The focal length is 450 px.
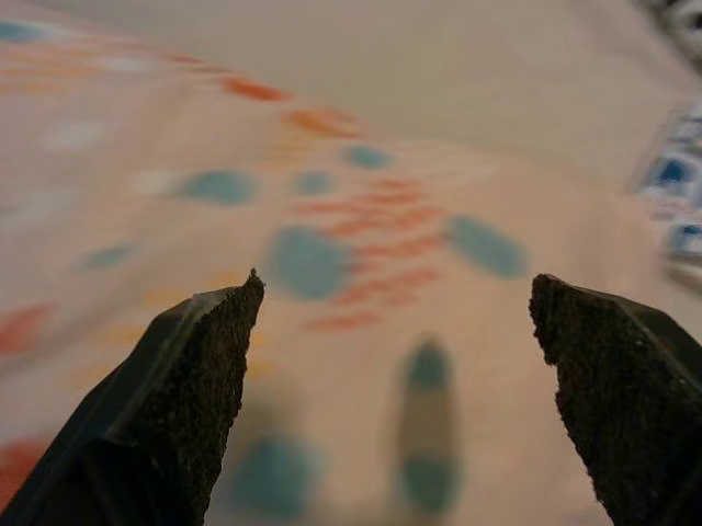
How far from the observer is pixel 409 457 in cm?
14.4

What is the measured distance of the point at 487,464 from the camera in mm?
150

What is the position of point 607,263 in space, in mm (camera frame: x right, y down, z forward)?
(131, 2, 230)

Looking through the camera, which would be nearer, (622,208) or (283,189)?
(283,189)

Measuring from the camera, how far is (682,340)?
0.233 ft

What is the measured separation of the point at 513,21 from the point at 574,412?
511 mm

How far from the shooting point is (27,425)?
5.25 inches

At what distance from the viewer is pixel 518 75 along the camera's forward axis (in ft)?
1.456

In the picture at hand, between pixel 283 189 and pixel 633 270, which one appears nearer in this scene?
pixel 283 189

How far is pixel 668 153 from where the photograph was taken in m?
0.384

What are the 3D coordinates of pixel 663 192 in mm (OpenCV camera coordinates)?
(253, -55, 362)

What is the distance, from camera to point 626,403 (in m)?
0.073

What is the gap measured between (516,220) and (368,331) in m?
0.092

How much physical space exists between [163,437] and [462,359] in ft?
0.385

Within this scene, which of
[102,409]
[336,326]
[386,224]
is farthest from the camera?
[386,224]

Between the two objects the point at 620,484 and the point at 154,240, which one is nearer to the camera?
the point at 620,484

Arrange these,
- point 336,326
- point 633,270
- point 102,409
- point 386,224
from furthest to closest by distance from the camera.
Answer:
1. point 633,270
2. point 386,224
3. point 336,326
4. point 102,409

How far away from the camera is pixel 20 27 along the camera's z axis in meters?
0.247

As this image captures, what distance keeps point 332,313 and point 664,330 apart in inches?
3.98

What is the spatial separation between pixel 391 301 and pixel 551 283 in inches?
2.63

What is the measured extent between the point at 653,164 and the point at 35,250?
0.441 meters

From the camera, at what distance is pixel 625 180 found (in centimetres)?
37.7

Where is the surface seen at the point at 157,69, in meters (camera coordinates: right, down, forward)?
(-0.102, -0.098, 0.227)
